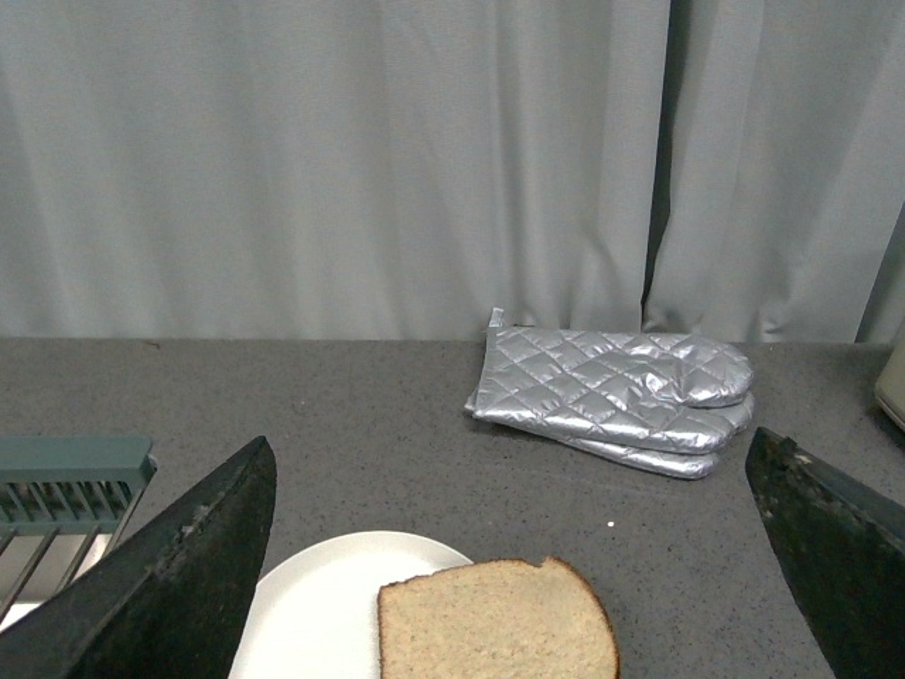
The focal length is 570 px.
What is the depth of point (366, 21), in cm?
46.9
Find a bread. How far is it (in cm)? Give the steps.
Position in the image: (506, 618)
Edges: (379, 618), (607, 618)
Size in the image = 607 - 379 = 228 px
Real size ~ 13.6 cm
Depth = focal length * real size / size in the image = 570 * 13.6 / 228 = 34.0 cm
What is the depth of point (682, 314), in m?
0.62
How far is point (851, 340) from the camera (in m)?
0.66
